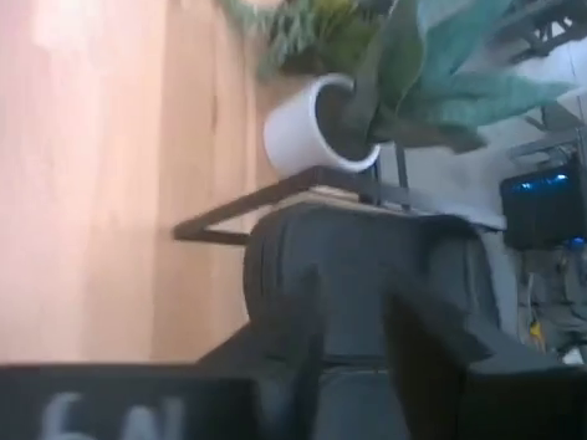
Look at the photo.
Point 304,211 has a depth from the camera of 7.1in.
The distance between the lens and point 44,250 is 10.6in.
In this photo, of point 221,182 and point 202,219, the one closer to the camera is point 202,219.
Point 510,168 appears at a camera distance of 113.3in.
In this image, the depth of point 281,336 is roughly 2.6in.
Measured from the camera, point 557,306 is 96.6in away.
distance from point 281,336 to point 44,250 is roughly 10.1in
